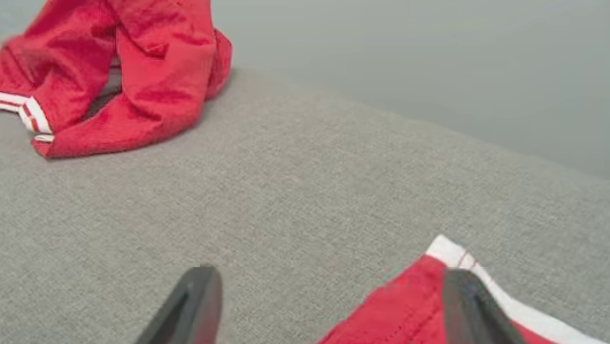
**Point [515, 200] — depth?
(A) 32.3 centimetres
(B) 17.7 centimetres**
A

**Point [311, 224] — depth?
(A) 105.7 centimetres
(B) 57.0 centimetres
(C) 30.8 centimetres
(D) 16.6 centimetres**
C

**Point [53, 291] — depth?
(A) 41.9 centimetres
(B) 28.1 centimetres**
B

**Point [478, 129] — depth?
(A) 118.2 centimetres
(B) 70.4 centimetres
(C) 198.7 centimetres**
B

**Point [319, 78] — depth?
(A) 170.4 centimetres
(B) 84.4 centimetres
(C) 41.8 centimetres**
B

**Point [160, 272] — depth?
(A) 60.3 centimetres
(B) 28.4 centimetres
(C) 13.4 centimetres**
B

